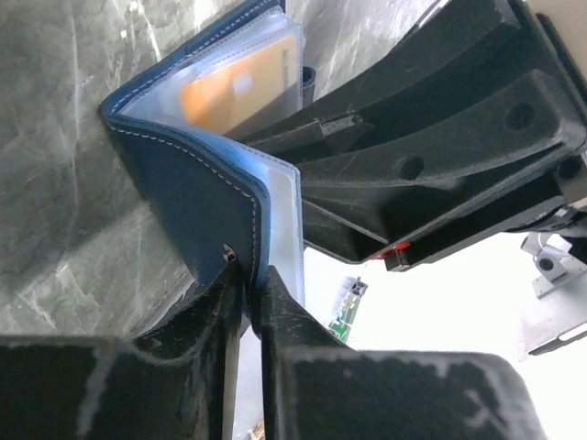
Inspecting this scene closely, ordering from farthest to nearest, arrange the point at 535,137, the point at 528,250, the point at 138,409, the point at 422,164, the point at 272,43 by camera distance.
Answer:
the point at 528,250
the point at 272,43
the point at 422,164
the point at 535,137
the point at 138,409

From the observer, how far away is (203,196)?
4.89 inches

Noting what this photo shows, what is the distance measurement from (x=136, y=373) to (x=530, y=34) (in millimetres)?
144

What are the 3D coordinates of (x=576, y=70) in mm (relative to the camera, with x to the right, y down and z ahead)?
(85, -45, 124)

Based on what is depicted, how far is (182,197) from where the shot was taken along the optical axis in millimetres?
131

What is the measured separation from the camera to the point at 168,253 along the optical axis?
0.595 feet

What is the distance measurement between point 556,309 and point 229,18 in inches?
29.80

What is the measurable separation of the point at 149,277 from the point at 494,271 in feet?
2.901

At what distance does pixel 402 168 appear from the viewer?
0.133 metres

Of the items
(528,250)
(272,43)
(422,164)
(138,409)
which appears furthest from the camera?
(528,250)

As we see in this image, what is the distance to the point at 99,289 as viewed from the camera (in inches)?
5.93

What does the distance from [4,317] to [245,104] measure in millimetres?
115

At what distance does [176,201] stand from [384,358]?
11.4 cm

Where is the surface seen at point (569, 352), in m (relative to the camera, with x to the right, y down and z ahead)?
(0.460, 0.222, 0.685)

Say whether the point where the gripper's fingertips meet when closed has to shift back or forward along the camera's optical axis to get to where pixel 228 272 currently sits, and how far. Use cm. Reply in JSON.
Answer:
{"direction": "back", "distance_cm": 2.2}

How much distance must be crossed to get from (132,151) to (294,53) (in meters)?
0.082

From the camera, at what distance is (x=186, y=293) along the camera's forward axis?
0.213 m

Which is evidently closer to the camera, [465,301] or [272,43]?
[272,43]

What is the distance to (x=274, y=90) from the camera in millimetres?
171

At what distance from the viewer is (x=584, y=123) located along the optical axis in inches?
4.39

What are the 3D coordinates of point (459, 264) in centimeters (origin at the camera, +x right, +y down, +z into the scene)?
(36.4, 9.8, 89.2)

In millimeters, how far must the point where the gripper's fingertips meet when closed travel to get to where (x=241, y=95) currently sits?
69

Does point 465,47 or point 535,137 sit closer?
point 535,137

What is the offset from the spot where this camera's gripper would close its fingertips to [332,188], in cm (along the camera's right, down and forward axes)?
(3.1, -3.1, 0.8)

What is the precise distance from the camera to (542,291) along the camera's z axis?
0.781 metres

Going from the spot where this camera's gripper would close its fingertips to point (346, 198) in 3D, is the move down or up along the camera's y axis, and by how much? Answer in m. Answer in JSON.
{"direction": "up", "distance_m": 0.027}

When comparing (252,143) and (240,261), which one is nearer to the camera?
(240,261)
